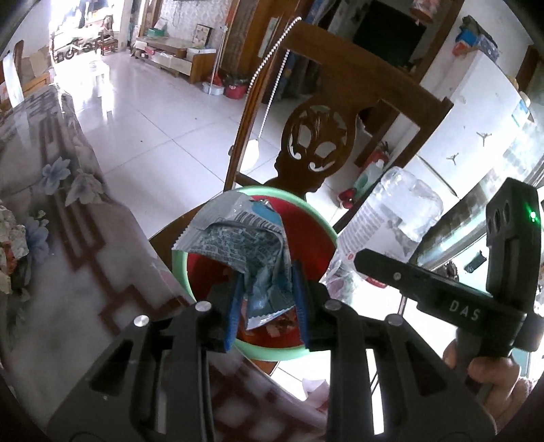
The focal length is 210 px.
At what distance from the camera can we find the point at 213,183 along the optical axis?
46.98 inches

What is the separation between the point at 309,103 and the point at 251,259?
1.393 feet

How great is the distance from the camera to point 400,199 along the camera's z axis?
13.0 centimetres

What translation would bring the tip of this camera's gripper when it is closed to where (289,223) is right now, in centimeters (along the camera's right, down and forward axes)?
(3.3, -1.6, 23.1)

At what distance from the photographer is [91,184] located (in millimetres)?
158

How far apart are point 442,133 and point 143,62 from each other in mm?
3749

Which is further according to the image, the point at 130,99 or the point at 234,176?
the point at 130,99

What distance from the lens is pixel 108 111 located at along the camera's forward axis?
1309 millimetres

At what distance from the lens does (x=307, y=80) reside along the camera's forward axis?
220.7 cm

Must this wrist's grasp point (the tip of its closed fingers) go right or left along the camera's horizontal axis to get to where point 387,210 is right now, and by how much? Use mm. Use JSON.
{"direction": "right", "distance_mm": 85}

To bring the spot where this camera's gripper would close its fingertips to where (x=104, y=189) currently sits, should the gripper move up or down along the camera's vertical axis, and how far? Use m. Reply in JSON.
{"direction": "up", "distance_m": 0.059}

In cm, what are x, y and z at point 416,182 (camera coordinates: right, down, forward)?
(11.0, -2.3, 12.9)

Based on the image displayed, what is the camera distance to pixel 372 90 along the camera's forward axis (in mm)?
345

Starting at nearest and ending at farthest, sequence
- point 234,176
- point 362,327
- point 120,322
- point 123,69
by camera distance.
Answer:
point 362,327 → point 120,322 → point 234,176 → point 123,69

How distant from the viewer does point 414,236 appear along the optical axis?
127 millimetres

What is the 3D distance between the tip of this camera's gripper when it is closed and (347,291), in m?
0.08

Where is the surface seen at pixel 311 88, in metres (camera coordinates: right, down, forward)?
(0.597, -1.835, 2.662)

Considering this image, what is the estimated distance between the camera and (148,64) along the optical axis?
2.11 meters

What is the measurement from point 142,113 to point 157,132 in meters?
0.38

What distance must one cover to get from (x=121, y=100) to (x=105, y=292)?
7.312 ft

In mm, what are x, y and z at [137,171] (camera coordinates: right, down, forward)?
(-811, -256, 1073)

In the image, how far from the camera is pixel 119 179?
0.99 metres

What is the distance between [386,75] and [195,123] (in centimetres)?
150.8

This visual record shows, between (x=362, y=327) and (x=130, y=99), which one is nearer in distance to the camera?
(x=362, y=327)

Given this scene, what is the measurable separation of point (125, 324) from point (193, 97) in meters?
2.16

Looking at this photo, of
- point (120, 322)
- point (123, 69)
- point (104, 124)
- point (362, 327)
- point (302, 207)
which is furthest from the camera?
point (123, 69)
